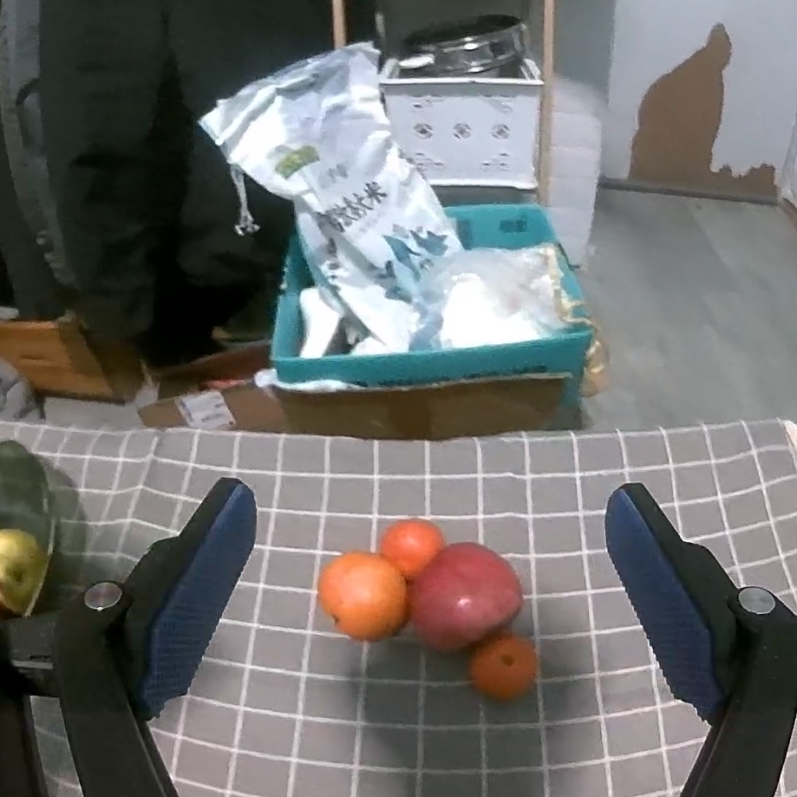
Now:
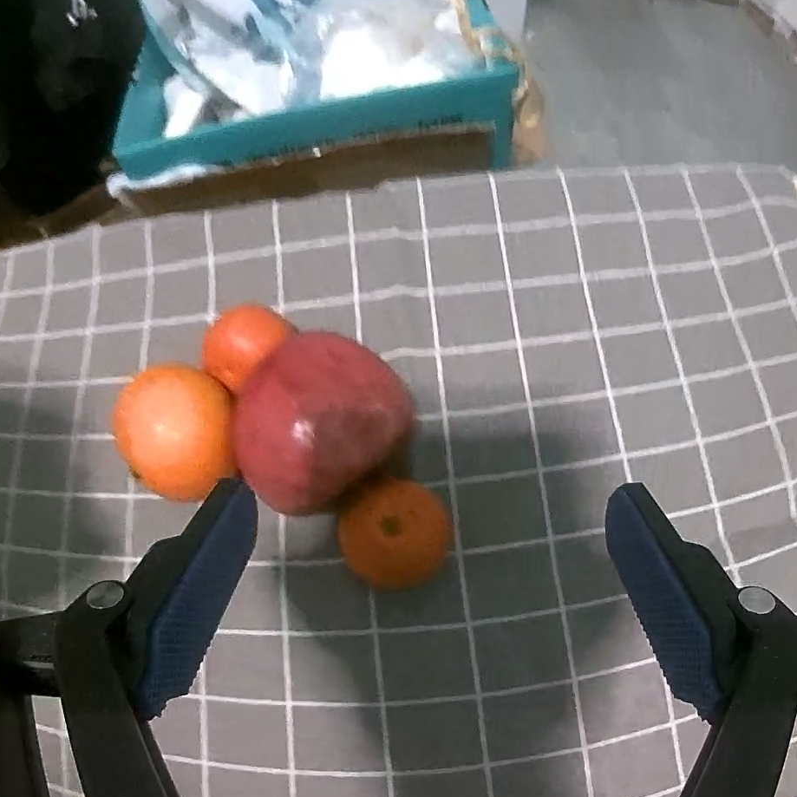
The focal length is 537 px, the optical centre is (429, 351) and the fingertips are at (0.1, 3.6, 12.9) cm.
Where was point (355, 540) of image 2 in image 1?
[482, 668]
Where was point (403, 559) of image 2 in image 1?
[512, 680]
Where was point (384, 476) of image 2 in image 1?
[503, 632]
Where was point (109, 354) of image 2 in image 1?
[290, 530]
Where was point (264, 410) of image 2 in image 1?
[440, 589]
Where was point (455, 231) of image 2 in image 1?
[548, 475]
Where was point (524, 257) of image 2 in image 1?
[592, 494]
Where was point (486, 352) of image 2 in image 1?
[563, 558]
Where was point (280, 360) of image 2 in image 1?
[450, 561]
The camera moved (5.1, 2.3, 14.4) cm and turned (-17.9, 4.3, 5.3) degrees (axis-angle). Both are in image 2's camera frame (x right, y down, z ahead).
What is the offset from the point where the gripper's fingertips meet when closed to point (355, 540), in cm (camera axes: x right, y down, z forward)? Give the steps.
In image 1: (482, 668)
Lens distortion: too large to triangulate
Depth ≈ 19.5 cm
Right of the camera ≈ -2.8 cm
Down from the camera ≈ 7.3 cm
From the fingertips = (right, down, depth) - fingertips = (-2.8, 7.3, 19.5) - (0.1, 3.6, 12.9) = (-2.9, 3.7, 6.6) cm
Between the fingers? no
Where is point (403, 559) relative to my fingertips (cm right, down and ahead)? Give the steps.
In image 1: (512, 680)
Lens distortion: too large to triangulate
Depth ≈ 19.0 cm
Right of the camera ≈ -1.0 cm
Down from the camera ≈ 7.8 cm
From the fingertips = (right, down, depth) - fingertips = (-1.0, 7.8, 19.0) - (0.1, 3.6, 12.9) = (-1.1, 4.2, 6.1) cm
Between the fingers? no
